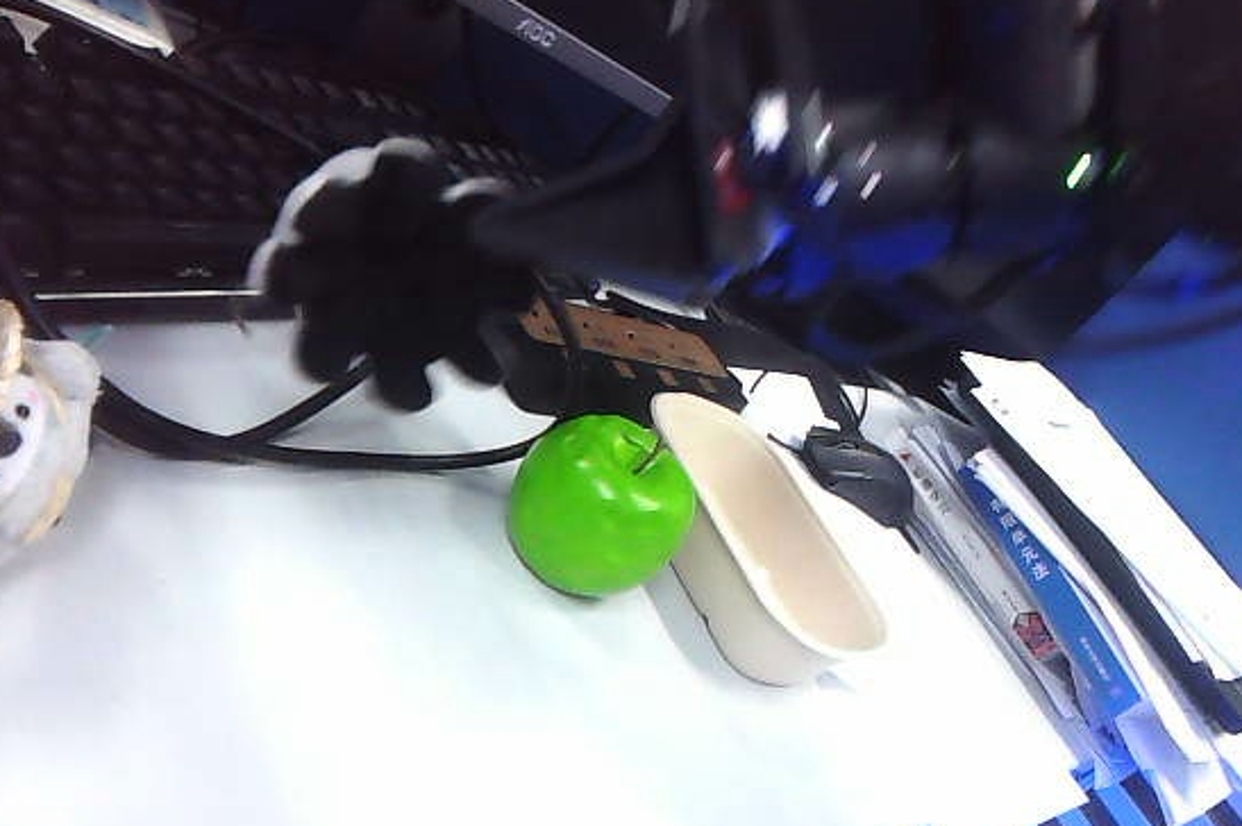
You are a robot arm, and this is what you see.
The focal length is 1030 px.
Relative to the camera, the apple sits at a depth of 17.2 inches.
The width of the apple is 3.2 inches.
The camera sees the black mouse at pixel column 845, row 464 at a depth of 30.3 inches.
